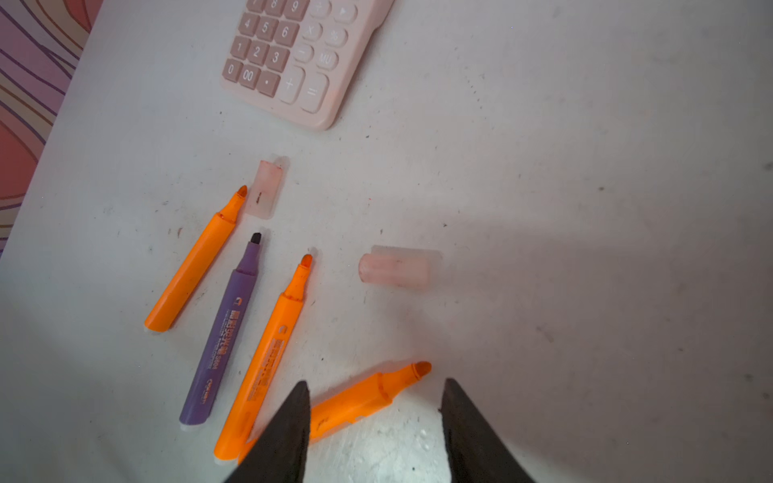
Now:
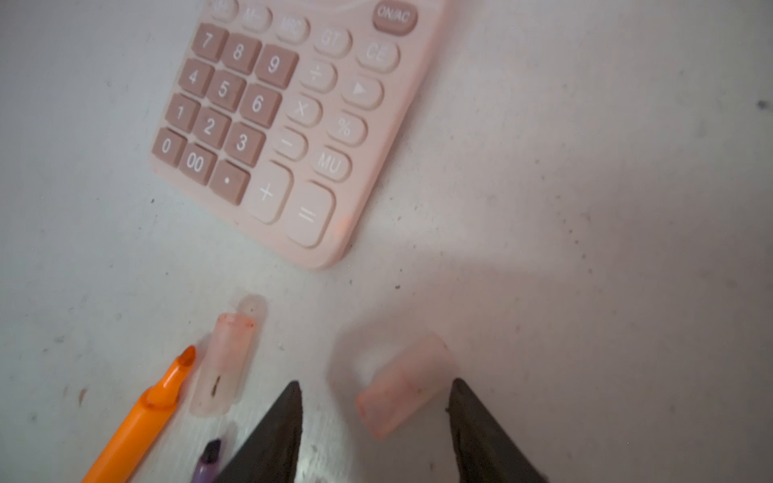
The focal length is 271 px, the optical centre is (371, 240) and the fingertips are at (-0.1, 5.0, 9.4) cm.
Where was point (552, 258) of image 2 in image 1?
[460, 104]
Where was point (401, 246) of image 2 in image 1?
[371, 112]
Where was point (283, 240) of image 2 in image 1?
[298, 112]
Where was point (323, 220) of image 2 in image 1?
[321, 94]
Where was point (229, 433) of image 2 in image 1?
[266, 233]
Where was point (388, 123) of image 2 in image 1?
[360, 29]
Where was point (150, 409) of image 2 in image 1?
[222, 218]
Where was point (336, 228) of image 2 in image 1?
[329, 98]
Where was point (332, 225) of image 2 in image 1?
[327, 96]
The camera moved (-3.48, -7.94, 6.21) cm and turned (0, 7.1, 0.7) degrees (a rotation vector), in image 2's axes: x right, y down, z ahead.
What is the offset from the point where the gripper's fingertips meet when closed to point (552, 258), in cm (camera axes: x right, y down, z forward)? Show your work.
Same point in image 1: (460, 104)
Lens distortion: small, but non-square pixels can throw off triangulation
Depth ≈ 9.7 cm
Right of the camera = (x - centre x) * depth / focal length = (552 - 371) * 9.7 / 271 = 6.5 cm
Down from the camera = (y - centre y) * depth / focal length = (258 - 240) * 9.7 / 271 = 0.6 cm
From the fingertips = (right, down, depth) - fingertips = (6.5, 0.6, 9.7) - (-0.1, 5.0, 9.4) = (6.6, -4.4, 0.3) cm
Is that point where the fingertips would close? no
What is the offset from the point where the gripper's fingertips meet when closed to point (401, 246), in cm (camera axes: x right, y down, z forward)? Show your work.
Same point in image 1: (371, 112)
Lens distortion: small, but non-square pixels can throw off triangulation
Depth ≈ 11.1 cm
Right of the camera = (x - centre x) * depth / focal length = (401 - 371) * 11.1 / 271 = 1.2 cm
Down from the camera = (y - centre y) * depth / focal length = (246 - 240) * 11.1 / 271 = 0.2 cm
From the fingertips = (right, down, depth) - fingertips = (1.2, 0.2, 11.1) - (-0.1, 5.0, 9.4) = (1.3, -4.8, 1.7) cm
Is that point where the fingertips would close? no
